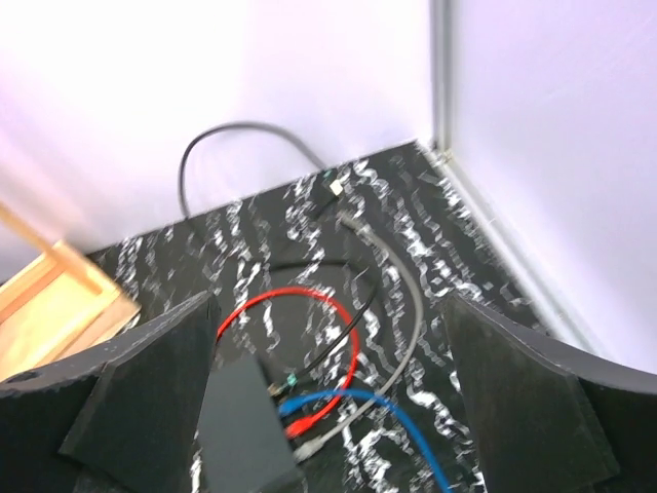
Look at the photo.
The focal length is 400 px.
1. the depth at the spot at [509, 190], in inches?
23.3
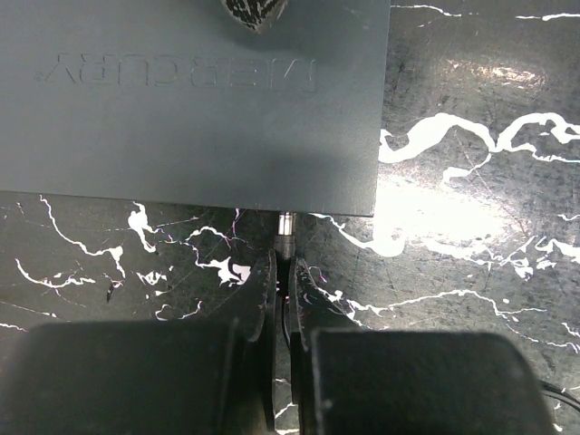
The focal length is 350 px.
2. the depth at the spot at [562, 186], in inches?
5.7
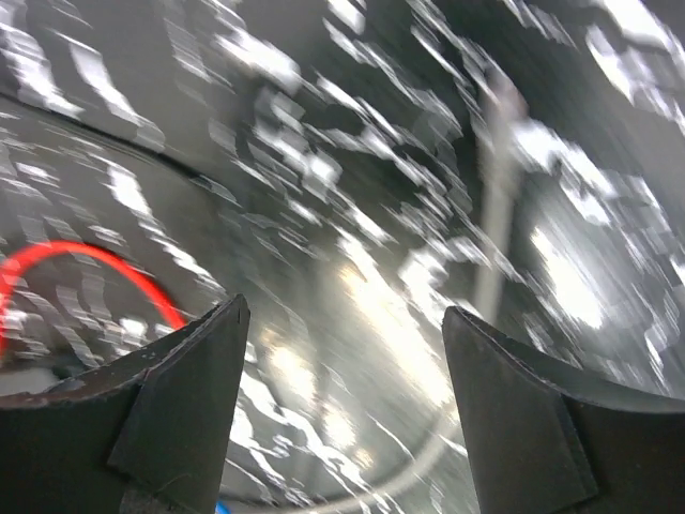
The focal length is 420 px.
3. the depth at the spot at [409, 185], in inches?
8.6
